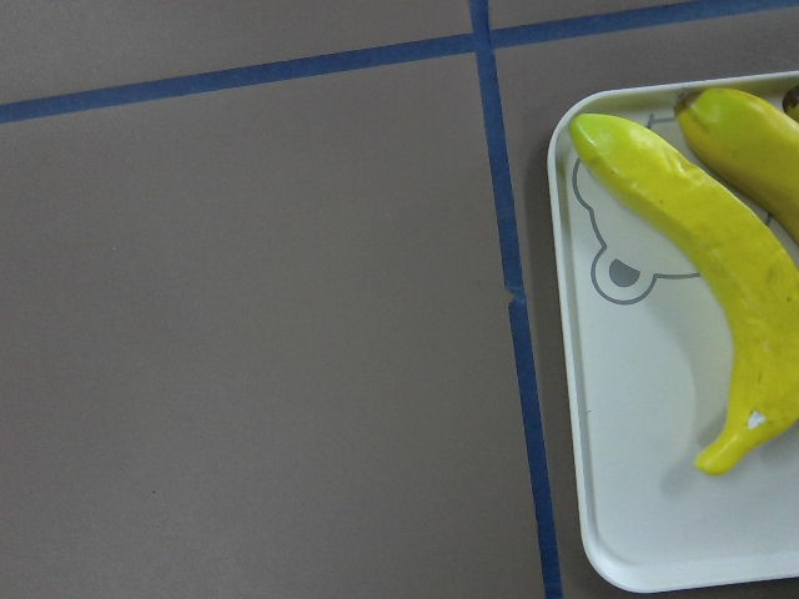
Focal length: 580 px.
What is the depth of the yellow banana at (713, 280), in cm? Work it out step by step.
Actual size ≈ 16.2 cm
Opposite edges: (659, 136), (773, 436)
Apparent size = √((773 − 659)² + (436 − 136)²) = 321 px
Distance from the camera = focal length × actual size ÷ apparent size = 580 × 16.2 ÷ 321 = 29.3 cm
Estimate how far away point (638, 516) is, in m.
0.317
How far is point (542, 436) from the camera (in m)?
0.319
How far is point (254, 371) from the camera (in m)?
0.321
